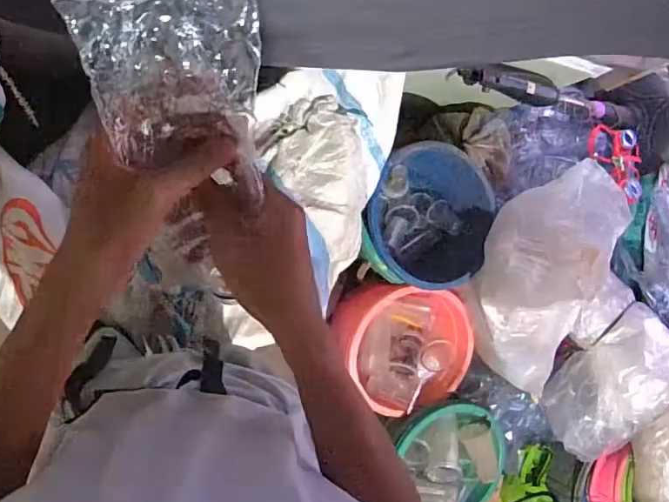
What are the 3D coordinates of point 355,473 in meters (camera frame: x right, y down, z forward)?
(0.023, 0.185, 0.420)

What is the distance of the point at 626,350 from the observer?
4.437ft

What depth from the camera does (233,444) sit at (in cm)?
36.6

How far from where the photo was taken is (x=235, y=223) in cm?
36.5

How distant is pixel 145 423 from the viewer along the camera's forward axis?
0.396 m

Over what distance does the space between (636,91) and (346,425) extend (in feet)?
5.677

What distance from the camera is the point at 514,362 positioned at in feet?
4.353

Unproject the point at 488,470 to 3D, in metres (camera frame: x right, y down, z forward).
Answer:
(0.440, 0.605, 1.350)

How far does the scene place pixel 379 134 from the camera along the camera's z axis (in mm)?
1117

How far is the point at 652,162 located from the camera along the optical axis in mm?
1726

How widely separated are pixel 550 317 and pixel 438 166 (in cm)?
48.0

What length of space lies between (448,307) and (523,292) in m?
0.251

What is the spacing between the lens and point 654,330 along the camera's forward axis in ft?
4.426

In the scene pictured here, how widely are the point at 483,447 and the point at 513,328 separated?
14.62 inches

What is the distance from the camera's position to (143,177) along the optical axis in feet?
1.041

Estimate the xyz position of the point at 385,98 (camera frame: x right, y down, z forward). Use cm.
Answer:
(11.1, -31.0, 107.1)
